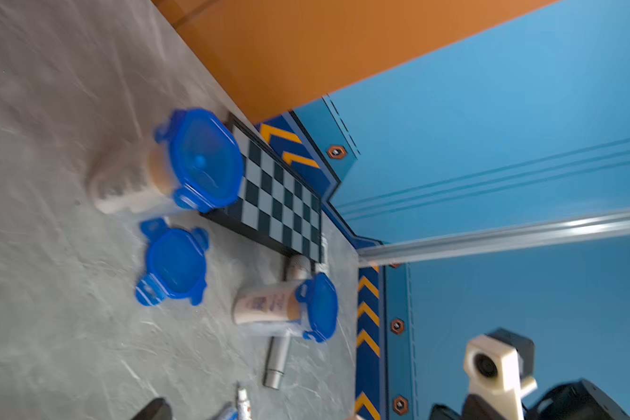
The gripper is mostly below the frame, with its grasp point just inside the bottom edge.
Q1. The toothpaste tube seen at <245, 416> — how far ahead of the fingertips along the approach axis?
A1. Something like 23.8 centimeters.

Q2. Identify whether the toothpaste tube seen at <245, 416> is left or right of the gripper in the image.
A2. Going by the photo, left.

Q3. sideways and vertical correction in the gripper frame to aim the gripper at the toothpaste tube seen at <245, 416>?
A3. It's 10.7 centimeters to the left and 34.4 centimeters down.

